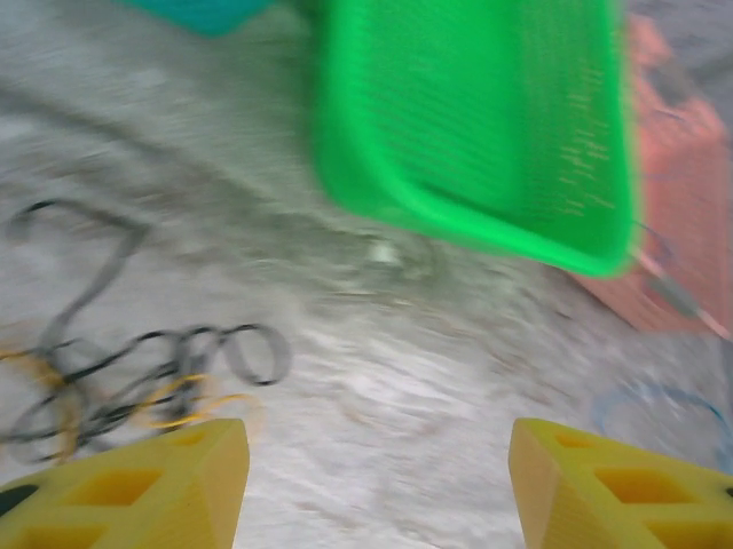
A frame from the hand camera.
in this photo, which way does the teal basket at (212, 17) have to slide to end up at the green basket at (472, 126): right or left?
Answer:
right
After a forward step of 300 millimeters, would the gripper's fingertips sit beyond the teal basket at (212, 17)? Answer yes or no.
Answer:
Yes
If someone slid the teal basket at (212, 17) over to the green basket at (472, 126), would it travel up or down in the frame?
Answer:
down
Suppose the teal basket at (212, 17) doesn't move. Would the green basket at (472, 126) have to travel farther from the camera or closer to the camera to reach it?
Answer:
closer
